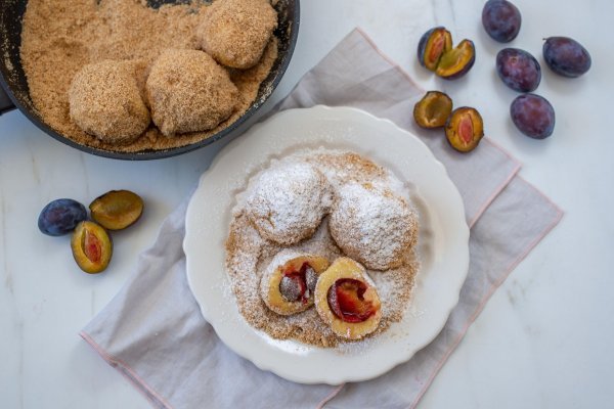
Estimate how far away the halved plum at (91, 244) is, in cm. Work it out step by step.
Endpoints: (89, 220), (89, 273)
True size ~ 4.9 cm
Size in pixels = 273 - 220 = 53 px
Focal length ~ 730 px
Depth = focal length * true size / size in pixels = 730 * 4.9 / 53 = 67.5 cm
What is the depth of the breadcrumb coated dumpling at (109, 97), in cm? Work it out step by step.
Endpoints: (110, 59), (110, 144)
True size ~ 7.3 cm
Size in pixels = 144 - 59 = 85 px
Depth = focal length * true size / size in pixels = 730 * 7.3 / 85 = 62.7 cm
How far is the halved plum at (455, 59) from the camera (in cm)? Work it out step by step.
Endpoints: (435, 74), (474, 44)
True size ~ 4.7 cm
Size in pixels = sqrt((474 - 435)**2 + (74 - 44)**2) = 49 px
Depth = focal length * true size / size in pixels = 730 * 4.7 / 49 = 70.0 cm
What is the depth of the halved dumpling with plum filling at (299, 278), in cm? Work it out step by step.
Endpoints: (303, 251), (278, 315)
True size ~ 6.0 cm
Size in pixels = sqrt((303 - 278)**2 + (315 - 251)**2) = 69 px
Depth = focal length * true size / size in pixels = 730 * 6.0 / 69 = 63.5 cm
